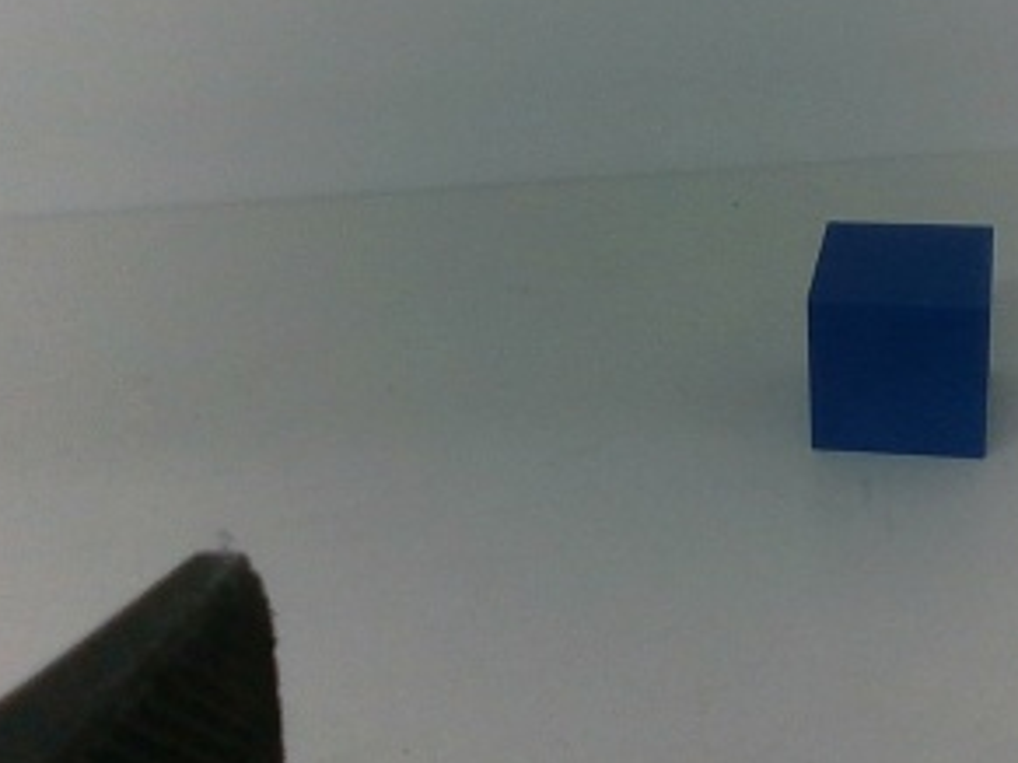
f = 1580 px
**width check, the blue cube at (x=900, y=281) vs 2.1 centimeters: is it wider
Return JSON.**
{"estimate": true}

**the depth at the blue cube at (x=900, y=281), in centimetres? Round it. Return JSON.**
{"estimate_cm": 45}

